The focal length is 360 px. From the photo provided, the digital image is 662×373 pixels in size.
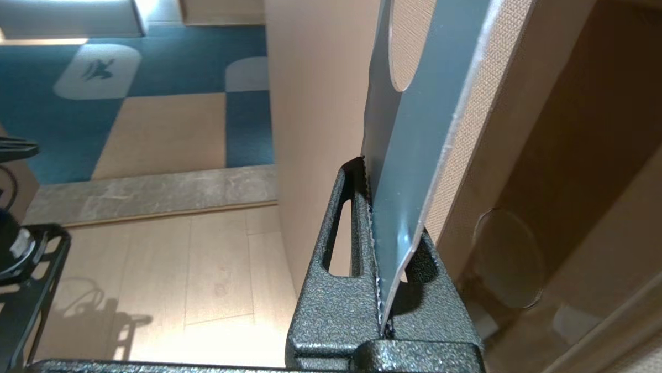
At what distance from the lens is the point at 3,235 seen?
49.8cm

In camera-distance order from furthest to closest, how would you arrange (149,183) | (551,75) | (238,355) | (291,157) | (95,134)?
(95,134) > (149,183) > (238,355) > (291,157) > (551,75)

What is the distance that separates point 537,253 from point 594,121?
1.77 inches

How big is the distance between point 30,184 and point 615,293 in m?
1.794

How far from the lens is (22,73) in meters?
2.167

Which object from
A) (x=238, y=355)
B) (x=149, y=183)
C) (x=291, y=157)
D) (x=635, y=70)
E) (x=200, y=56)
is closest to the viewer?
(x=635, y=70)

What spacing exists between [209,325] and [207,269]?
0.641 ft

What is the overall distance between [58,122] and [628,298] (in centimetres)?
223.8

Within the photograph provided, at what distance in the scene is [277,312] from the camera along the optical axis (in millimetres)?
1051

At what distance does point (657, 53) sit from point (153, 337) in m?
1.165

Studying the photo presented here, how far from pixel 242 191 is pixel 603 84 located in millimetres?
1392

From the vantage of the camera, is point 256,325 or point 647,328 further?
point 256,325

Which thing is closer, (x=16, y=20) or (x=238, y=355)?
(x=238, y=355)

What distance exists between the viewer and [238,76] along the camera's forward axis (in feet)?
7.156

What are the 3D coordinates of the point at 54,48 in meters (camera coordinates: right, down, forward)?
(-1.907, -0.946, 2.453)

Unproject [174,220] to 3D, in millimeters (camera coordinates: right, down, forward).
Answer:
(-576, 125, 1307)

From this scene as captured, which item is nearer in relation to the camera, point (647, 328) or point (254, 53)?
point (647, 328)

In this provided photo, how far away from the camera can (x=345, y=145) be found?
368 mm

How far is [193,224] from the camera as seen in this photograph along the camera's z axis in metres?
1.295

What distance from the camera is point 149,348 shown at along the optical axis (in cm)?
96.6

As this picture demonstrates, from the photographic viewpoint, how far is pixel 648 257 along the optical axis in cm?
8.3

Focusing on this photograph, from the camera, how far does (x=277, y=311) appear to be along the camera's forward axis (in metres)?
1.053

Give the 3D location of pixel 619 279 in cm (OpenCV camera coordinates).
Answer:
(7.4, 2.4, 9.0)
